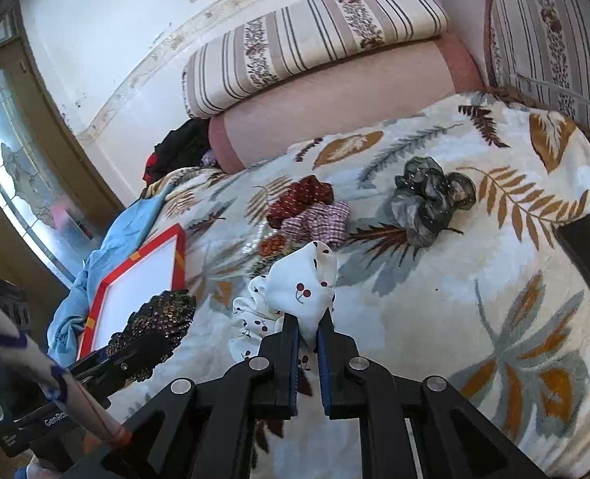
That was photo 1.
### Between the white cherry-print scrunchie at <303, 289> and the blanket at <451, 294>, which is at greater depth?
the blanket

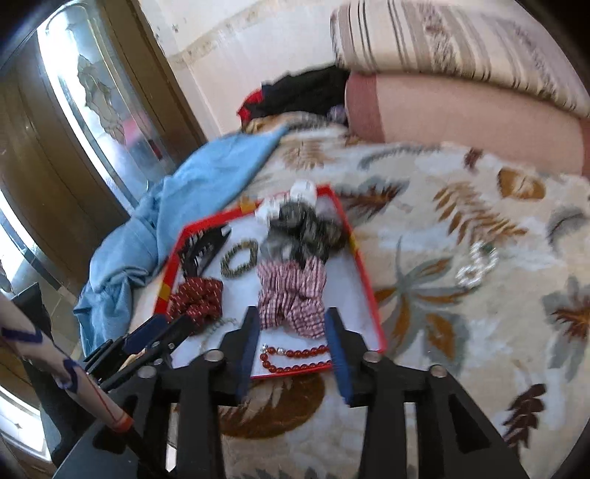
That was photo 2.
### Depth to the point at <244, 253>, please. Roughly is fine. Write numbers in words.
thirty-one centimetres

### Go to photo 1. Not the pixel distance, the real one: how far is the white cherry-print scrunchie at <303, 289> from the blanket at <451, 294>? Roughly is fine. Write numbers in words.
fourteen centimetres

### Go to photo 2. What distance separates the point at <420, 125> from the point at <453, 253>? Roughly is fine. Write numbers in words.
thirty-seven centimetres

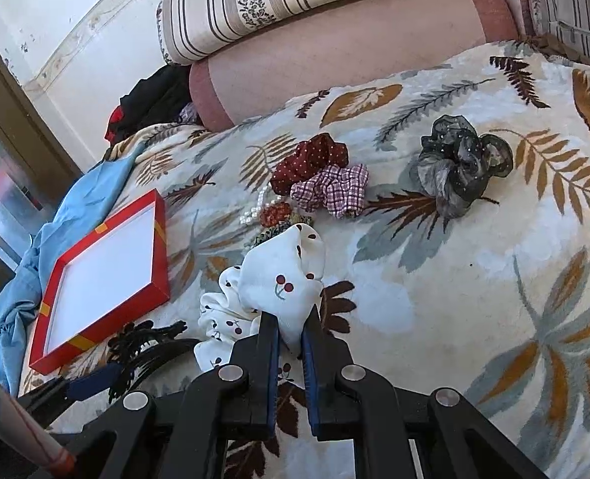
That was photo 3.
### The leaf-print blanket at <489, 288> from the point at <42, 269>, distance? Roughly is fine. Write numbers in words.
seventy-four centimetres

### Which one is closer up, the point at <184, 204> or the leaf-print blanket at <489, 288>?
the leaf-print blanket at <489, 288>

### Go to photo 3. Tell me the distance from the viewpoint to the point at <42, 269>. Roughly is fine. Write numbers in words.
forty-nine centimetres

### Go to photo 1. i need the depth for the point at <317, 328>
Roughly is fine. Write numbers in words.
ten centimetres

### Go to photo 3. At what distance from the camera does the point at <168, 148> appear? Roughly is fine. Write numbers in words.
seventy centimetres

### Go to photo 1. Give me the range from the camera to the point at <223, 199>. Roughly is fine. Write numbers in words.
fifty-four centimetres

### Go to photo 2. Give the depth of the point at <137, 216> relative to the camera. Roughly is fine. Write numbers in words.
forty-eight centimetres

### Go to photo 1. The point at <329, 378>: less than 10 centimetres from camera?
yes

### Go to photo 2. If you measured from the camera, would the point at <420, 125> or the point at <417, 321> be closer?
the point at <417, 321>

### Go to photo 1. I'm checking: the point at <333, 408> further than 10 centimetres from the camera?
no

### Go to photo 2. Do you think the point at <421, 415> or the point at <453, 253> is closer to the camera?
the point at <421, 415>

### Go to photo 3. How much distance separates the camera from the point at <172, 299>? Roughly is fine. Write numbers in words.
thirty-one centimetres

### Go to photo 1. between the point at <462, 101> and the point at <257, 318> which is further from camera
the point at <462, 101>

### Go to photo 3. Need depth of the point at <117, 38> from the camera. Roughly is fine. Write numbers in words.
seventy-nine centimetres

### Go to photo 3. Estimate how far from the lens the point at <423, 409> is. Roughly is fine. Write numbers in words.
seven centimetres

